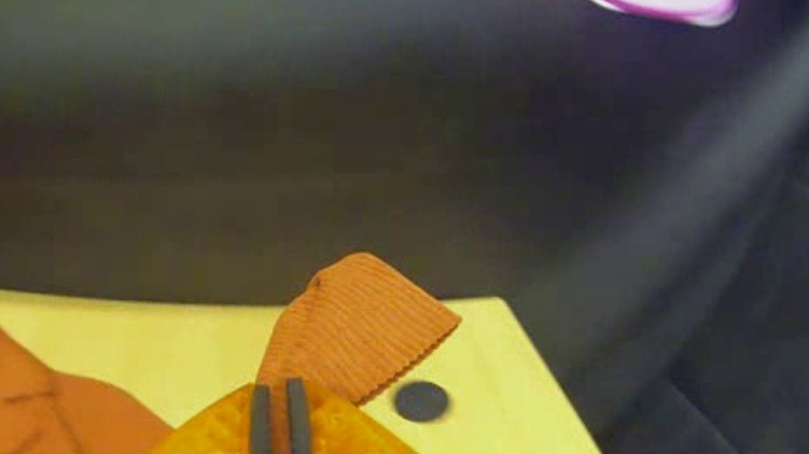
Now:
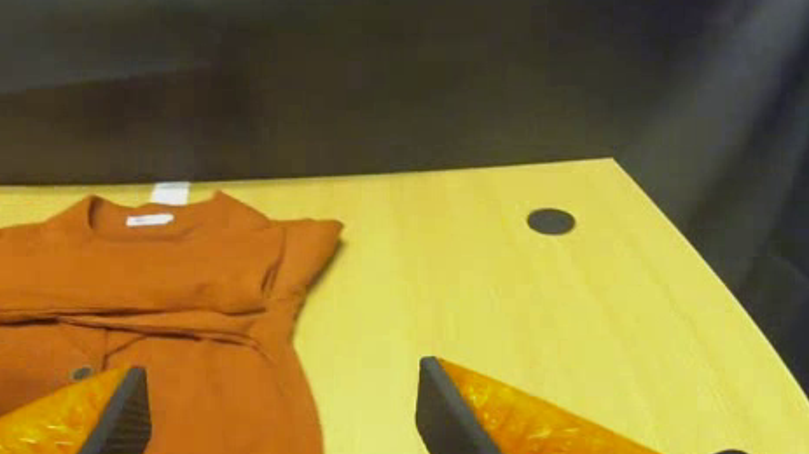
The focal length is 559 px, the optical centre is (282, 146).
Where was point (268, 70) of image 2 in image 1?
[53, 185]
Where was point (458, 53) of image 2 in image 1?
[326, 184]
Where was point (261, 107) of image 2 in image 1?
[45, 226]
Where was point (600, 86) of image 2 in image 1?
[507, 227]
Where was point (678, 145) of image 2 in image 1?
[586, 287]
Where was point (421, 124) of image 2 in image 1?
[262, 262]
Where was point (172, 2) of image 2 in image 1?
out of view
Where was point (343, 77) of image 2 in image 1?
[157, 203]
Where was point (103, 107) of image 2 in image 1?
out of view
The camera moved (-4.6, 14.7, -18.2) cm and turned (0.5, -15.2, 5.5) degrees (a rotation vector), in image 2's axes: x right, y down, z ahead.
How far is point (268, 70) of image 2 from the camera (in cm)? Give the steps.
In image 1: (53, 185)
Lens distortion: too large to triangulate
Estimated depth: about 62.6 cm
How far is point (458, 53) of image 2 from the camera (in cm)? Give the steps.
In image 1: (326, 184)
Lens distortion: too large to triangulate
Estimated depth: about 59.6 cm
